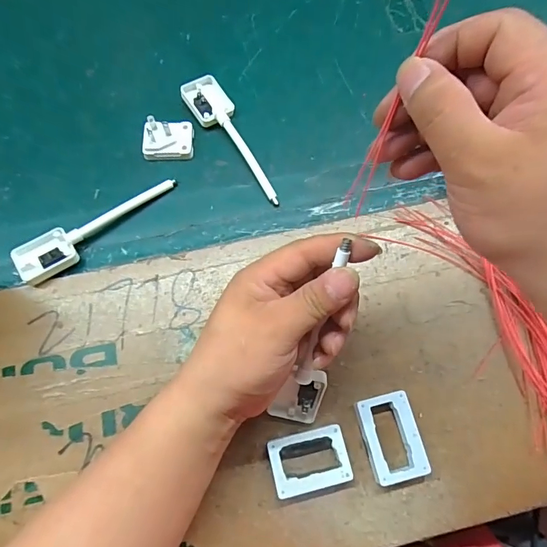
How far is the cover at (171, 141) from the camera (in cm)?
40.2
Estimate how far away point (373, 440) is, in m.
0.30
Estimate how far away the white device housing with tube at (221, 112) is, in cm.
40.3
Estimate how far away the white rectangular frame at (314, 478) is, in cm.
30.6
